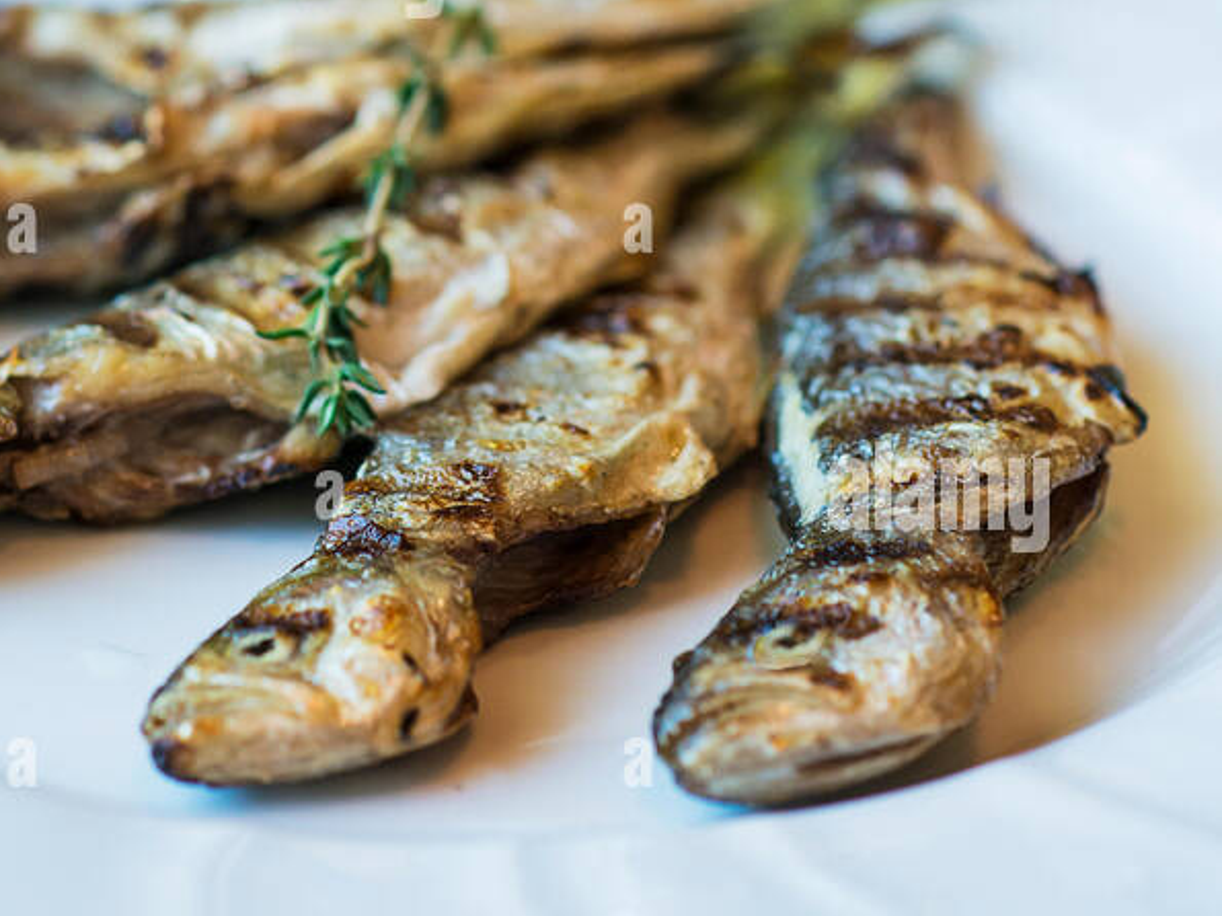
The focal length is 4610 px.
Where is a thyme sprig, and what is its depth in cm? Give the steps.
Position in the image: (362, 249)
Endpoints: (315, 432), (465, 3)
Span in pixels = √((465 - 315)² + (432 - 3)²) = 454 px
Physical span ≈ 5.4 cm
Distance from the camera = focal length × physical span / span in pixels = 4610 × 5.4 / 454 = 54.8 cm
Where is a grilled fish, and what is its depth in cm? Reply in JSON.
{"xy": [159, 155], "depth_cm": 58.0}
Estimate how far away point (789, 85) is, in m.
0.623
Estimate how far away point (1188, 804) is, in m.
0.480
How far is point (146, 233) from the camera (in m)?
0.575
